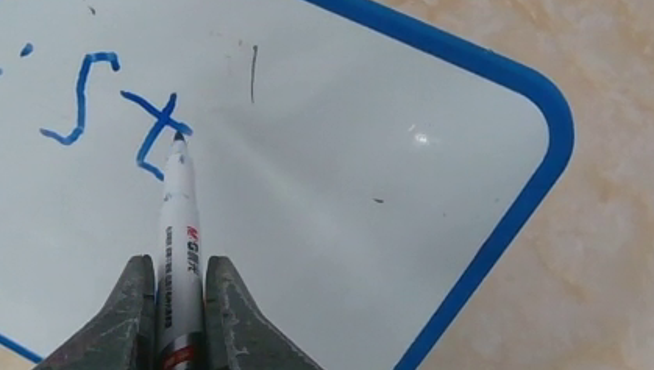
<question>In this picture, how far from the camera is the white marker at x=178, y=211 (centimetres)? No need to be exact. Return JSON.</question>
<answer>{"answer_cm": 15}</answer>
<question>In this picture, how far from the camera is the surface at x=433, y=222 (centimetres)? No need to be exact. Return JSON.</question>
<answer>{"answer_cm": 22}</answer>
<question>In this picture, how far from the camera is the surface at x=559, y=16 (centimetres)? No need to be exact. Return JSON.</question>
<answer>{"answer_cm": 41}</answer>
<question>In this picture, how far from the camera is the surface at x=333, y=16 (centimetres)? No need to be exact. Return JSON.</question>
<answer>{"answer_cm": 19}</answer>
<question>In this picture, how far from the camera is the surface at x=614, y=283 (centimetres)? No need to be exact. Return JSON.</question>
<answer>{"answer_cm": 37}</answer>
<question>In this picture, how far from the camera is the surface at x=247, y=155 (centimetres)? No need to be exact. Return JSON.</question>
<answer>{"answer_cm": 22}</answer>
